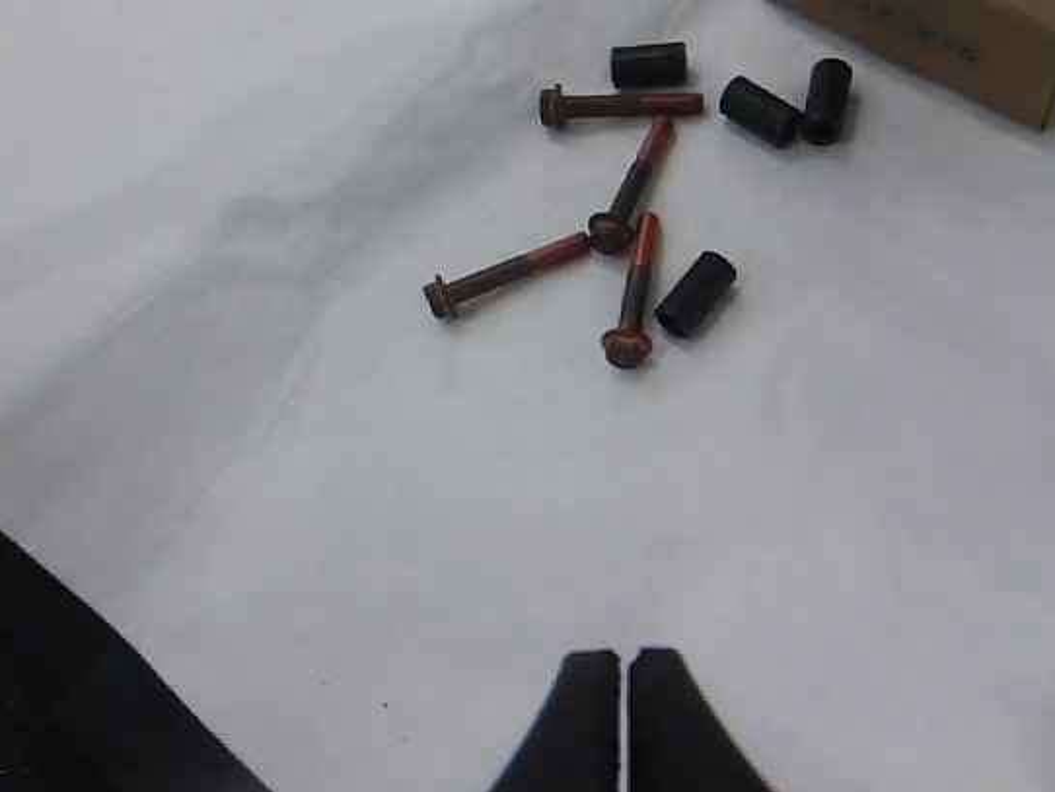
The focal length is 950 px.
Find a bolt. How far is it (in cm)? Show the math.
Position in the image: (442, 292)
Opposite edges: (431, 304), (581, 231)
Apparent size = sqrt((581 - 431)^2 + (304 - 231)^2) = 167 px
Actual size: about 6.1 cm
Depth = focal length * actual size / apparent size = 950 * 6.1 / 167 = 34.7 cm
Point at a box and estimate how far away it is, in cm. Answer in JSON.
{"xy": [1018, 57], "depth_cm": 32.3}
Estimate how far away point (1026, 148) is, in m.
0.333
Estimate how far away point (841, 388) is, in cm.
32.8
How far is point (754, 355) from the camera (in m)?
0.335
